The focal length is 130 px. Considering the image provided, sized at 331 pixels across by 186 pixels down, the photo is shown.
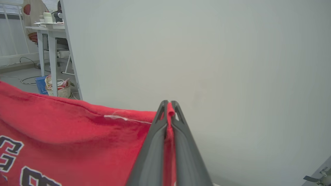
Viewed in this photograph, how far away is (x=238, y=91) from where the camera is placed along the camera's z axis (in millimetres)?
422

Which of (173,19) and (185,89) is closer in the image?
(173,19)

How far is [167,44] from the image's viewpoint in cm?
46.8

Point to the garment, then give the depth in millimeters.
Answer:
(64, 129), 191 millimeters

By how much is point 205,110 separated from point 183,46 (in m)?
0.256

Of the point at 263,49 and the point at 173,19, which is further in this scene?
the point at 173,19

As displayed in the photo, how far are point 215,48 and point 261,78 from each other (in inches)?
6.59

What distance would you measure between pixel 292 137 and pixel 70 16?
3.512 feet

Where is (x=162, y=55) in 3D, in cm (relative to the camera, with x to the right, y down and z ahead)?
(-0.9, -14.0, 49.1)

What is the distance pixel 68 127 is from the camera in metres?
0.191

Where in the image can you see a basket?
(58,89)

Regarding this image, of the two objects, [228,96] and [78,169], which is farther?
[228,96]

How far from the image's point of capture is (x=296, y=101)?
1.191 ft

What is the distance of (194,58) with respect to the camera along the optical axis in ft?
1.459

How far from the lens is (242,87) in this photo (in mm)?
412

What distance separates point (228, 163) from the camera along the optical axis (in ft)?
1.762

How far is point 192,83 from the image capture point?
1.573 feet

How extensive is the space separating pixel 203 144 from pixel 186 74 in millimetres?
321

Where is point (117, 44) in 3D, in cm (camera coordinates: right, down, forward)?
(-20.7, -21.2, 56.0)
